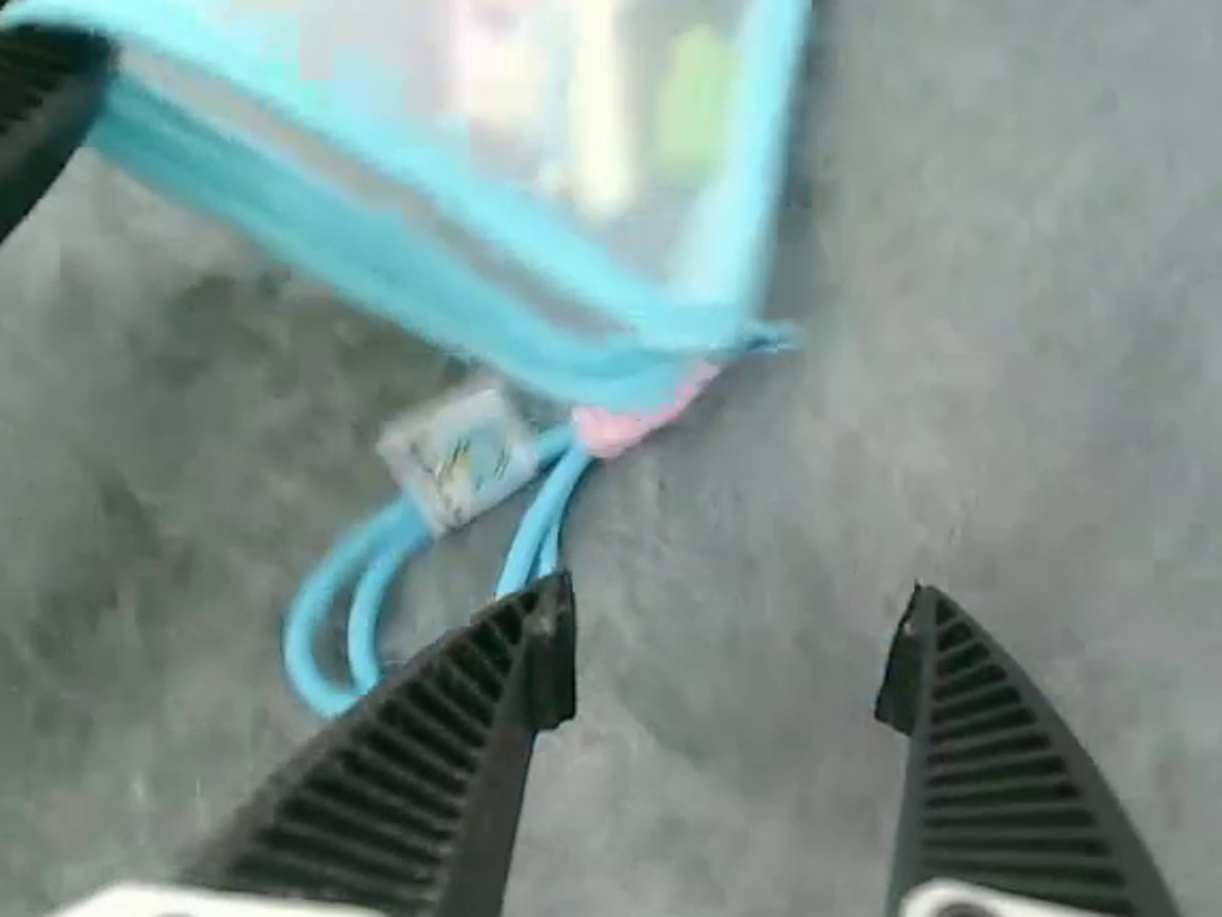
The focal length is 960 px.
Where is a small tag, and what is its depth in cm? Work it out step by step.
Position in the image: (458, 454)
Opposite edges: (405, 488), (518, 415)
Span in pixels = √((518 − 405)² + (488 − 415)²) = 135 px
Actual span ≈ 3.2 cm
Depth = focal length × actual span ÷ span in pixels = 960 × 3.2 ÷ 135 = 22.8 cm
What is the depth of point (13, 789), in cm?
20.3
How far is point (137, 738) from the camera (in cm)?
20.9
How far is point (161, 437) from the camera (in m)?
0.221
